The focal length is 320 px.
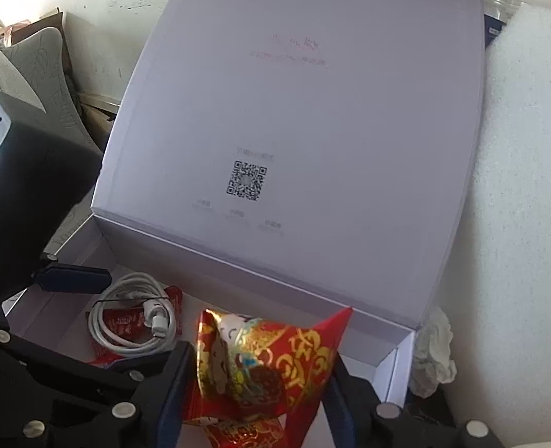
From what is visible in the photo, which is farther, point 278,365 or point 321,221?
point 321,221

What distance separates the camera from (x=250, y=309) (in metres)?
0.20

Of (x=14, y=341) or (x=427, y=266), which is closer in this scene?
(x=14, y=341)

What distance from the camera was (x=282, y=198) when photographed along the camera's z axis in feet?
0.53

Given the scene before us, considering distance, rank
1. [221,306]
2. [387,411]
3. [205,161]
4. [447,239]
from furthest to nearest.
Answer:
[221,306]
[205,161]
[447,239]
[387,411]

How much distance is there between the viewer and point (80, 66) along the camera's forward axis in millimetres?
744

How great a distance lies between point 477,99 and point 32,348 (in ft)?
0.78

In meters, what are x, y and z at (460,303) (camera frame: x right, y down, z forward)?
(0.102, 0.039, 0.147)

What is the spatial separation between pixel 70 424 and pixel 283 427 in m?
0.10

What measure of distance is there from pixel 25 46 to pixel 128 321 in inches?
31.99

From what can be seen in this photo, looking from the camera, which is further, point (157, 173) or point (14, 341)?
point (157, 173)

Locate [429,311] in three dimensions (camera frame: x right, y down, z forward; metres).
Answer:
(0.087, 0.046, 0.156)

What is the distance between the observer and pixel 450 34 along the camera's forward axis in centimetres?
14.1

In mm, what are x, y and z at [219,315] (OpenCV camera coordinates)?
(-19, 31, 101)

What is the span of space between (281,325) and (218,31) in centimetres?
18.5

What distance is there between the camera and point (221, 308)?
21.0 centimetres

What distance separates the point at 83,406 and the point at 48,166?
3.26 inches

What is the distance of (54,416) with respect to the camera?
0.226 ft

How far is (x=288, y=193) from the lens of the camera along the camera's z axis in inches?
6.37

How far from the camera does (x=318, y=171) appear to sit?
15.8 centimetres

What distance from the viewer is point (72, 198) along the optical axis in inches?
2.49

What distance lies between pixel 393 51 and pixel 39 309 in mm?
270

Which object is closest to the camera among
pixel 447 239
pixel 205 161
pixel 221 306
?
pixel 447 239
